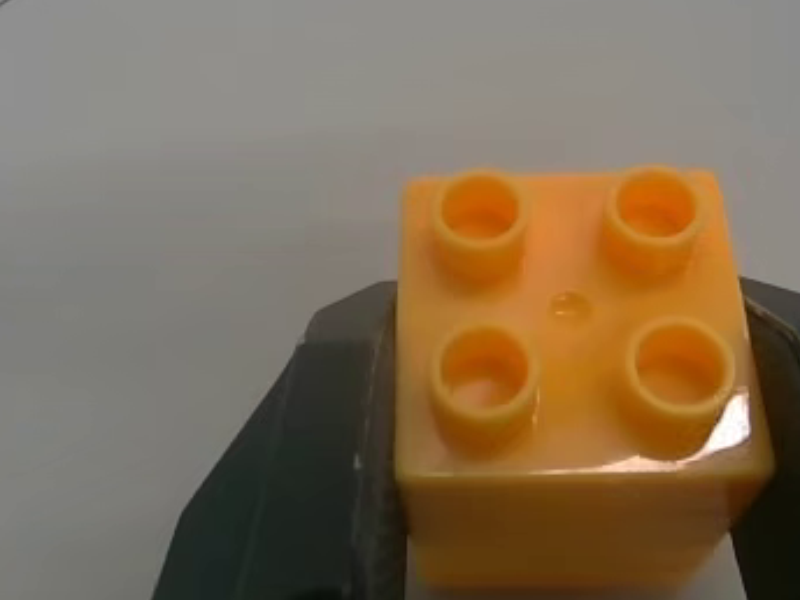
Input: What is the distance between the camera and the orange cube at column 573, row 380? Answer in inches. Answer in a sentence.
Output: The camera sees the orange cube at column 573, row 380 at a depth of 3.1 in.
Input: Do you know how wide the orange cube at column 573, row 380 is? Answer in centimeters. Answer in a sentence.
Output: The real width of the orange cube at column 573, row 380 is roughly 3.0 cm.
